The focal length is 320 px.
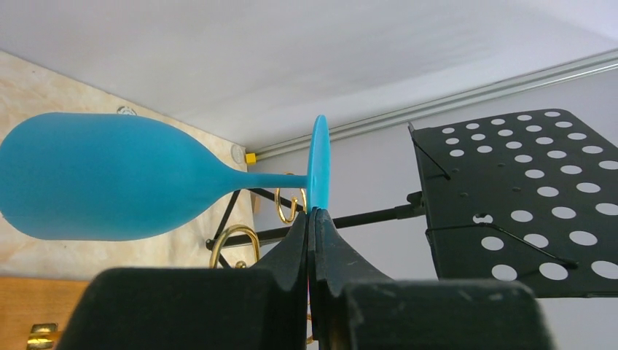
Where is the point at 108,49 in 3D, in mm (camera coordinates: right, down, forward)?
(-276, -169, 419)

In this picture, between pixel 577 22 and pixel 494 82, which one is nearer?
pixel 577 22

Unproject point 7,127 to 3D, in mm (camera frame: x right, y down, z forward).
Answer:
(-364, -57, 371)

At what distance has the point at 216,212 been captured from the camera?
2.320 feet

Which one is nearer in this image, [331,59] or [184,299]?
[184,299]

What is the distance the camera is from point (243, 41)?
0.457 metres

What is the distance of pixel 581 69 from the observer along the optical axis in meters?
0.680

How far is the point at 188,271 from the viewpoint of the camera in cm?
3.4

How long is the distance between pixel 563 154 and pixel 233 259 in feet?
2.142

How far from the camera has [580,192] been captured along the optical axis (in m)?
0.386

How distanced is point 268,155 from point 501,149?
601 millimetres

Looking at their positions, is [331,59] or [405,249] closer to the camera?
[331,59]

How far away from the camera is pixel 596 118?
2.169 ft

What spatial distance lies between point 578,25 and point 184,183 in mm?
715

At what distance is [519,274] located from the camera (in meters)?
0.314

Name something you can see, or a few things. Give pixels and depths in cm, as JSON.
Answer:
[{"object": "bowl", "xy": [109, 175], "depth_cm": 15.2}]

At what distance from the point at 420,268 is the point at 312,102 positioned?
18.34 inches

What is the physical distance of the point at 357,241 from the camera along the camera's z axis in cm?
81.3
